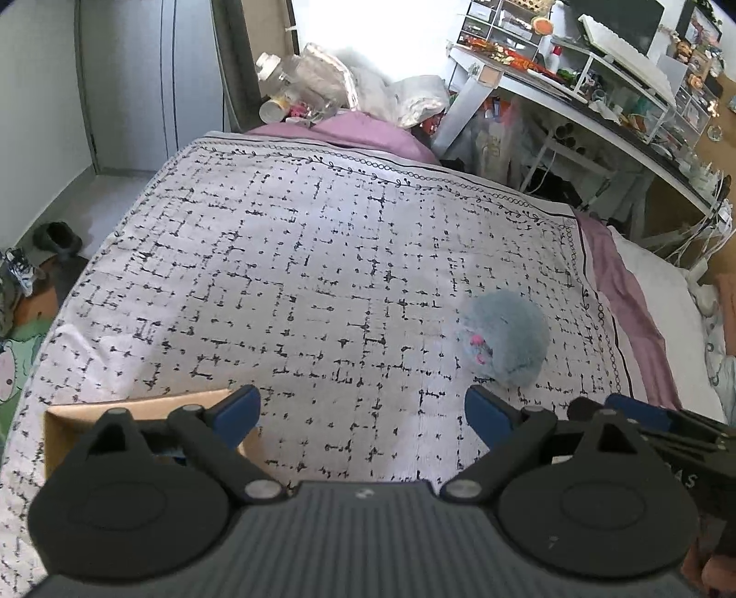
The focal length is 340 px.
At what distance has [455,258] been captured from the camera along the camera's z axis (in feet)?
1.461

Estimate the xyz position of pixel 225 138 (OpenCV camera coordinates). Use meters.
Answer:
(-0.260, -0.317, 0.551)

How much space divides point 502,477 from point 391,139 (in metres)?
0.700

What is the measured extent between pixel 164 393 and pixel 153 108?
1.225 m

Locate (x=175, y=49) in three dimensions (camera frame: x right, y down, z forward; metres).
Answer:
(-0.639, -0.876, 0.781)

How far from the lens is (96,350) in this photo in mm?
274

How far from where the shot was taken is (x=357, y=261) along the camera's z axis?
422 millimetres

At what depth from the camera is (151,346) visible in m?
0.300

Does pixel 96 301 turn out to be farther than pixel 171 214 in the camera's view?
No

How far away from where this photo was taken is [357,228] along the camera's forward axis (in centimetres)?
46.1

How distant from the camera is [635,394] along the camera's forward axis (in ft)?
1.213

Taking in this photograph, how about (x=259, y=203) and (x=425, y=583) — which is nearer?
(x=425, y=583)

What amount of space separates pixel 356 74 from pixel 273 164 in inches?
18.40

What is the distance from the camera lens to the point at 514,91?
0.502 meters

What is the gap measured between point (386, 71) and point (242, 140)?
59.3 centimetres

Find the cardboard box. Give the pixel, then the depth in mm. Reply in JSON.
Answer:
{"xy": [138, 407], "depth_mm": 182}

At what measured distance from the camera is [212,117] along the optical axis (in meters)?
1.003

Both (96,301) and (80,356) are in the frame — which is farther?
(96,301)
